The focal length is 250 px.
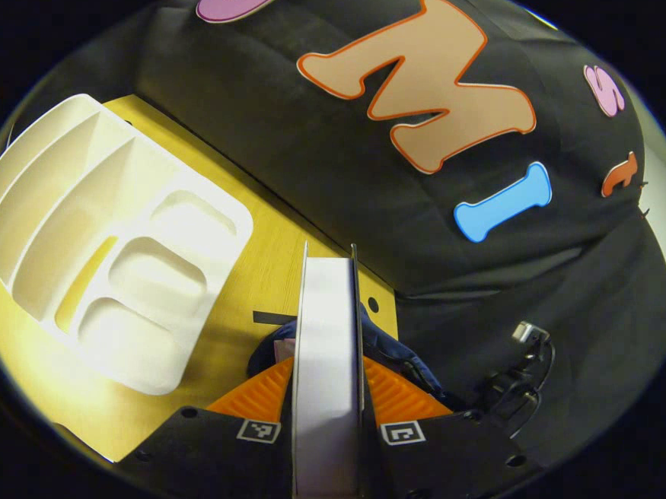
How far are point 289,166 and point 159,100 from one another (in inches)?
14.55

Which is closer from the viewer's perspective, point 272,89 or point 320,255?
point 272,89

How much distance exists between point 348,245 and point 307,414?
0.567 meters

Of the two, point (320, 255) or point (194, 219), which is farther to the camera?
point (320, 255)

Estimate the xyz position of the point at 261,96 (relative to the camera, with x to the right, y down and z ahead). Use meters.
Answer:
(-0.121, -0.296, 0.324)

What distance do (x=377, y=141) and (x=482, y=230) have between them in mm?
384

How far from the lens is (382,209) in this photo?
0.525 m

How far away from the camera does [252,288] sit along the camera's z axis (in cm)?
41.5

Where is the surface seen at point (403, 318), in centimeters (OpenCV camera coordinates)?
(27.1, 30.1, 87.9)

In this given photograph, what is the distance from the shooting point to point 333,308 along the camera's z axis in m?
0.139

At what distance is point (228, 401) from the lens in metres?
0.080

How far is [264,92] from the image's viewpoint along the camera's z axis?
0.317 metres

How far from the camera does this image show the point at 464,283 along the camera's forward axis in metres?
0.732

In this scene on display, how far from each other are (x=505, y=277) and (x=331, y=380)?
813mm

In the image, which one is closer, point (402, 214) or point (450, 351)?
point (402, 214)

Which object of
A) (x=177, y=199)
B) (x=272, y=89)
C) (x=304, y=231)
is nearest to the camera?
(x=177, y=199)

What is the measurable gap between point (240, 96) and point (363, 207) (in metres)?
0.363

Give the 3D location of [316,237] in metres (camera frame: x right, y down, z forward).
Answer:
(-0.045, -0.036, 0.650)

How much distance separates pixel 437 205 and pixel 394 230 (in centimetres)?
12.6

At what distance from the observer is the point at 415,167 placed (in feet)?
1.401

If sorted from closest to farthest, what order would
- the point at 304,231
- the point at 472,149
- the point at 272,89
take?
the point at 272,89
the point at 472,149
the point at 304,231

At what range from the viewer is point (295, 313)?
0.474 metres

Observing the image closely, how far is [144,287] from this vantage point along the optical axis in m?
0.165
